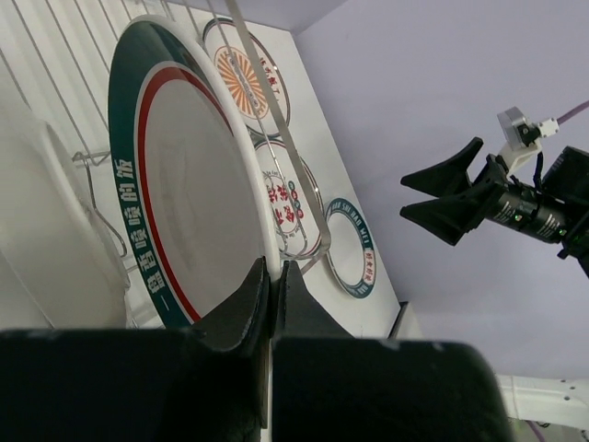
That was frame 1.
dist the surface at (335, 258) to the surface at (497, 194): 12.5 in
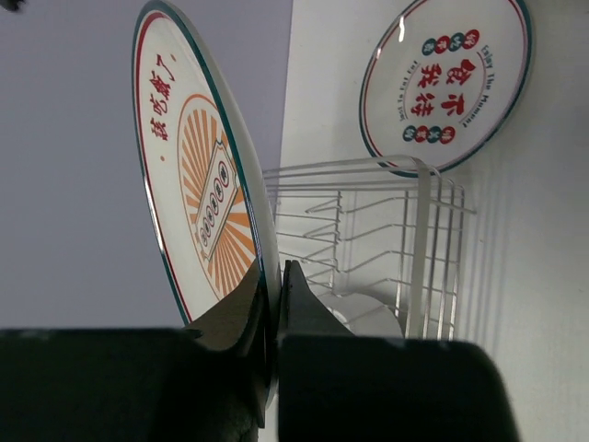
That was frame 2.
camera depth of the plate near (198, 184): 7.6 in
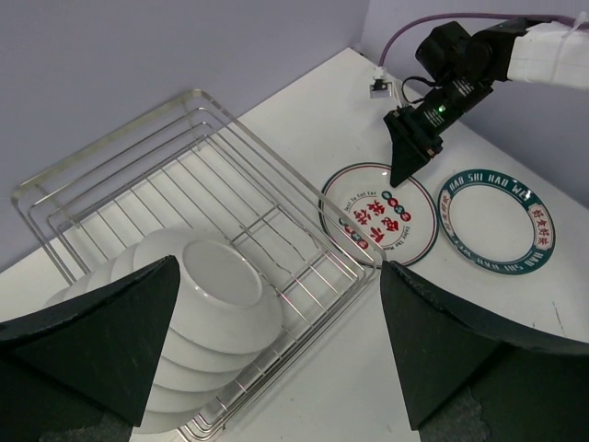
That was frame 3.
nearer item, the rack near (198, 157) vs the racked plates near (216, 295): The racked plates
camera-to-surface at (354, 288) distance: 21.4 in
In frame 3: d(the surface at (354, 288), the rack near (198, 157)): 13.6 in
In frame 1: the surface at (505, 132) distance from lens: 16.7 in
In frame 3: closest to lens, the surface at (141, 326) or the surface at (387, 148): The surface at (141, 326)
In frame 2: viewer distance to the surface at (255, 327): 3.2 in
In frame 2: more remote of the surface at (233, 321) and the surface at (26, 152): The surface at (26, 152)
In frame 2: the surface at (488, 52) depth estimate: 13.4 in
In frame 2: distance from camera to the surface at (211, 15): 22.4 in
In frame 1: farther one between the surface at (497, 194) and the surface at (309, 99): The surface at (309, 99)
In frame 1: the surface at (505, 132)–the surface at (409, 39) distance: 15.8 in
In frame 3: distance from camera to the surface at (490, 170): 25.4 in
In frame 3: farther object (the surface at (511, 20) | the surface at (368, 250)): The surface at (368, 250)
